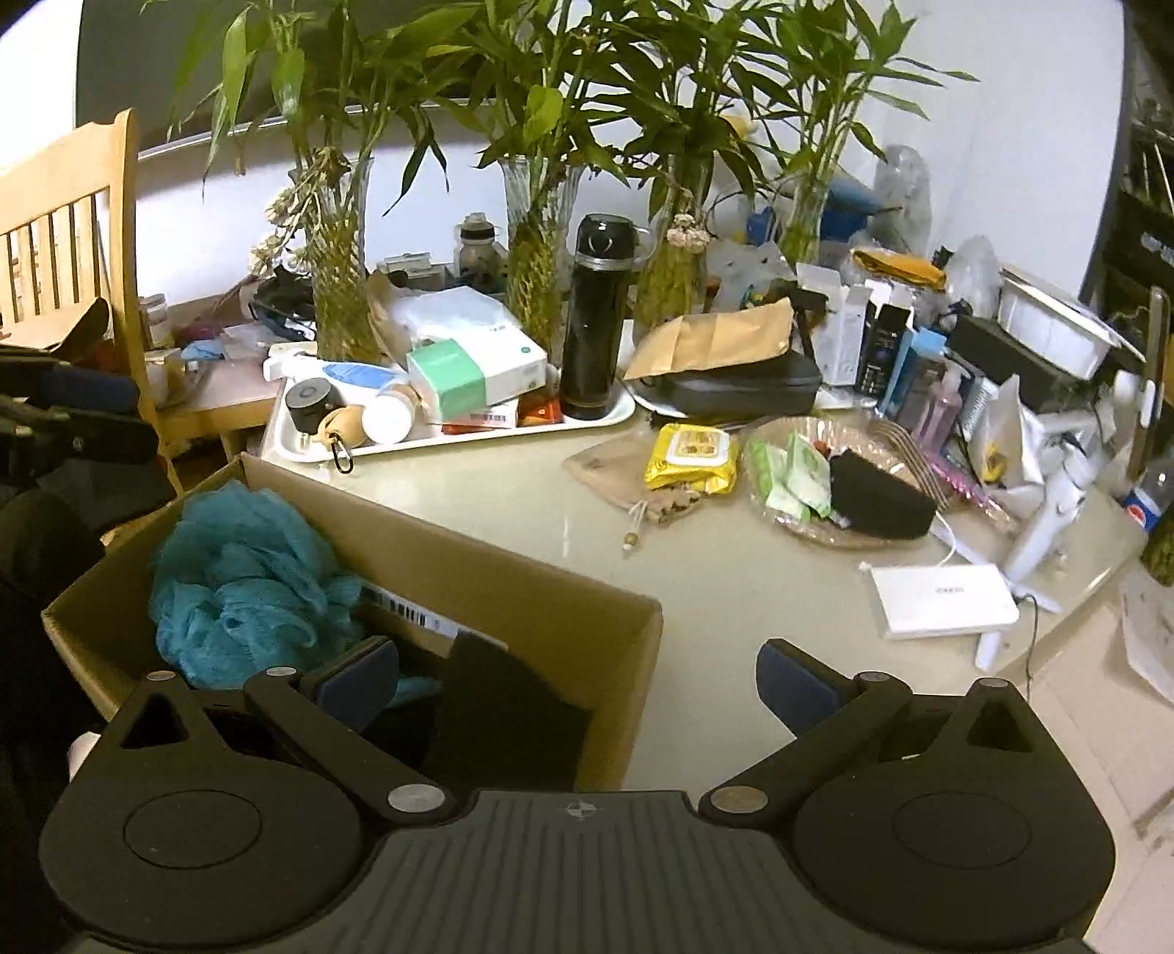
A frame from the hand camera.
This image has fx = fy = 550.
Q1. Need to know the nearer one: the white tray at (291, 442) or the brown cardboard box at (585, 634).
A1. the brown cardboard box

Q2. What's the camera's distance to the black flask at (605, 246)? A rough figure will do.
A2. around 52 cm

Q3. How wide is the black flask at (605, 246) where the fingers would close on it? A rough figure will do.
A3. around 6 cm

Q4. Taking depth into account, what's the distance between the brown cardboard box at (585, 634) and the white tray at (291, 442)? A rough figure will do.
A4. around 48 cm

